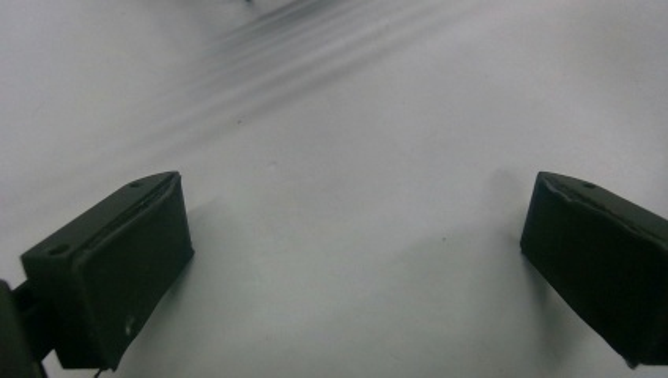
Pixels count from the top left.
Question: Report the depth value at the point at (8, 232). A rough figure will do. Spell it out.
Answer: ten centimetres

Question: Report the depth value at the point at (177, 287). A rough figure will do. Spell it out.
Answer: nine centimetres

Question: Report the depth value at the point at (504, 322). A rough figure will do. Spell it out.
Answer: nine centimetres

